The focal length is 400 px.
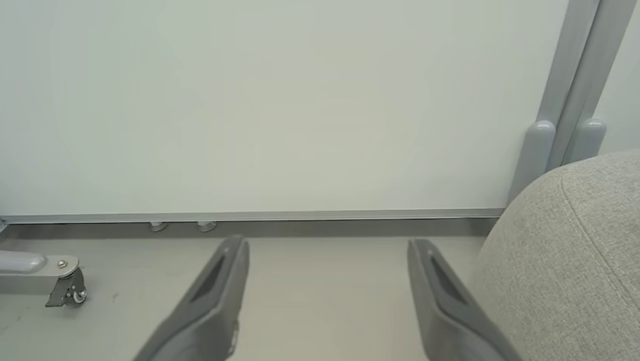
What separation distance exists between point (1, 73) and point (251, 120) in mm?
367

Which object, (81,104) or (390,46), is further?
(81,104)

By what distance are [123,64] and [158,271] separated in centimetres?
35.6

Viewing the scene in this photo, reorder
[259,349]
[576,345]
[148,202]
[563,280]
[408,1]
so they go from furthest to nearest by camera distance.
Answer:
[148,202] → [259,349] → [408,1] → [563,280] → [576,345]

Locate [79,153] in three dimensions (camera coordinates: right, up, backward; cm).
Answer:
(-39.1, 4.4, -64.4)

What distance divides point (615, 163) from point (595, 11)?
0.29 metres

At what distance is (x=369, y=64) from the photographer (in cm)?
53.9

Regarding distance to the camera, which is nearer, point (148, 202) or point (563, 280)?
point (563, 280)

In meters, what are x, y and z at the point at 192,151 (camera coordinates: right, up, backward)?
(-0.201, 0.045, -0.630)

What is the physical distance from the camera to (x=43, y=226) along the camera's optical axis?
829 millimetres

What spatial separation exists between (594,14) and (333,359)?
1.815 ft

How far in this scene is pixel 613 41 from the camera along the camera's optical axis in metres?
0.51

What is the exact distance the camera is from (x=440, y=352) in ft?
0.27

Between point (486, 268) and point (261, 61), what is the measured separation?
377 millimetres

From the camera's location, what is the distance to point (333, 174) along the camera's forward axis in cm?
64.0

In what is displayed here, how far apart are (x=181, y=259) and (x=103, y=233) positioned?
0.684ft

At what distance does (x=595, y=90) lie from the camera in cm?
54.1

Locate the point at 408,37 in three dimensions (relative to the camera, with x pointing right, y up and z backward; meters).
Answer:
(0.112, 0.178, -0.518)

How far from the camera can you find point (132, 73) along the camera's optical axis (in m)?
0.56

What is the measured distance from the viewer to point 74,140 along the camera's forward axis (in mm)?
630

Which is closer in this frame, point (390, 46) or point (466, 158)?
point (390, 46)

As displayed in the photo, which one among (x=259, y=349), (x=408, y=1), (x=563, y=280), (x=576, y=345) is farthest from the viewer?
(x=259, y=349)

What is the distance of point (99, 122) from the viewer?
0.61 metres
